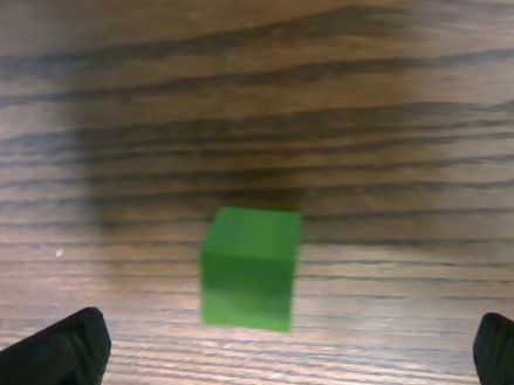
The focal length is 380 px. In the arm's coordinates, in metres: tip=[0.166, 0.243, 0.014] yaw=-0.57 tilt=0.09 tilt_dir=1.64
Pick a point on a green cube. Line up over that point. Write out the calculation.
Green cube: at (249, 247)
Where the gripper would land: (290, 321)
Gap right in the picture: about -0.011 m
Gap up in the picture: about 0.019 m
Picture right, in the arm's axes = (cos(yaw), sin(yaw)) = (cos(-0.57), sin(-0.57)) = (0.842, -0.540)
Picture up, in the arm's axes = (-sin(yaw), cos(yaw)) = (0.540, 0.842)
Move = gap right * picture right + gap up * picture up = -0.011 * (0.842, -0.540) + 0.019 * (0.540, 0.842) = (0.001, 0.022) m
New position = tip + move = (0.166, 0.243) + (0.001, 0.022) = (0.167, 0.265) m
Length of the move = sqrt(0.001^2 + 0.022^2) = 0.022 m
Lined up to begin with (within 0.02 m)? 0.022 >= 0.02, so no
